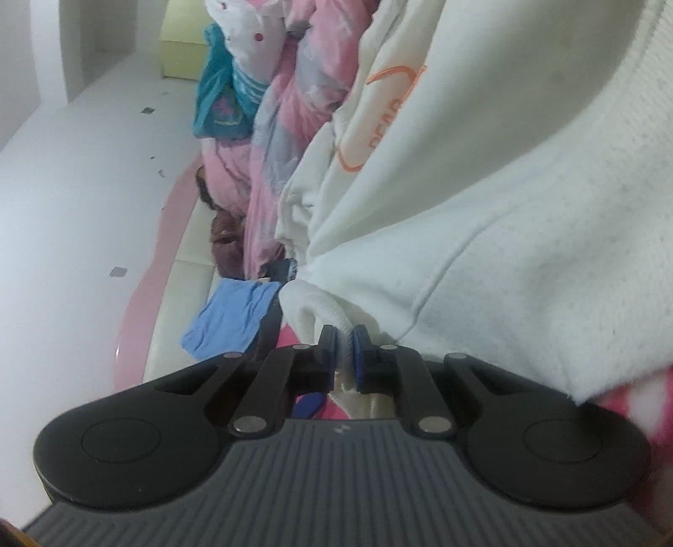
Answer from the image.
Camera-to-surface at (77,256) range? 114 cm
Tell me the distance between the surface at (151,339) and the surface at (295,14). 124 cm
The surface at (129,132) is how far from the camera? 159 cm
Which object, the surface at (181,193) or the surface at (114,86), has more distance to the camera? the surface at (114,86)
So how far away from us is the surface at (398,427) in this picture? 6 cm
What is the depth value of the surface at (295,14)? 48 cm
